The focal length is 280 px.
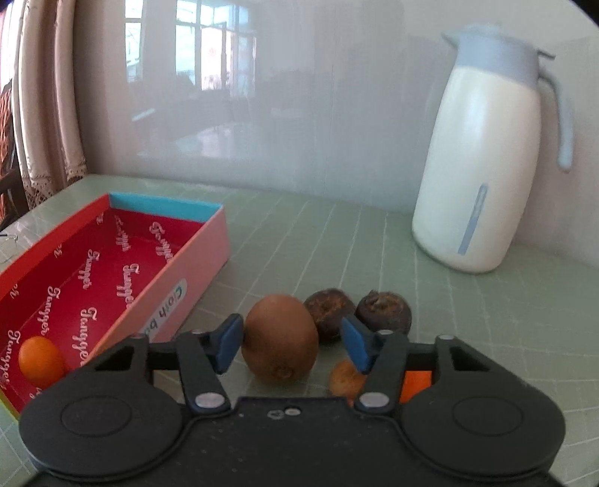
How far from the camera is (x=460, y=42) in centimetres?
18.1

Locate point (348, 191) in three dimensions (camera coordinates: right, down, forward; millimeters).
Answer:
(82, -96, 407)

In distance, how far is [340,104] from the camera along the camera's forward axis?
342 millimetres

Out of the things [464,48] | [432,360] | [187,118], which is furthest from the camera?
[187,118]

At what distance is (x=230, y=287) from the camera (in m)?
0.246

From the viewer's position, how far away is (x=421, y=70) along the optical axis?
277 millimetres

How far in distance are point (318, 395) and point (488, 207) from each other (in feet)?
0.742

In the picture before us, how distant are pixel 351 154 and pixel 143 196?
279mm

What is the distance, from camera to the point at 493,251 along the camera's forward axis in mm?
245

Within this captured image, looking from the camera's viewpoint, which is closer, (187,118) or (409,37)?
(409,37)

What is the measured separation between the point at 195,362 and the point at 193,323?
5.77 inches

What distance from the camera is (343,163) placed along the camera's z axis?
388mm

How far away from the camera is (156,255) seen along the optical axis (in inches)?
10.79

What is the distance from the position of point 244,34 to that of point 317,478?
1.552ft

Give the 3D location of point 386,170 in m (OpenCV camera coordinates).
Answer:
(0.132, -0.120, 0.370)

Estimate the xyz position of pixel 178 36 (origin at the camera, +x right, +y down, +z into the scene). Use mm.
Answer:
(-201, -380, 343)

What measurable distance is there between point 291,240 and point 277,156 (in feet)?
0.570

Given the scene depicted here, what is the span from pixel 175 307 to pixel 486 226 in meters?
0.289

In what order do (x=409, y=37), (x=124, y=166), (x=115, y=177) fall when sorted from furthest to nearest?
(x=124, y=166) > (x=115, y=177) > (x=409, y=37)

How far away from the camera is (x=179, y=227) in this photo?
0.896 ft

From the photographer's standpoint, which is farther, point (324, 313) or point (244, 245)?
point (244, 245)

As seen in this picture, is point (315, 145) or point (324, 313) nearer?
point (324, 313)

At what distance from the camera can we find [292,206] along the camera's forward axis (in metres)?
0.374
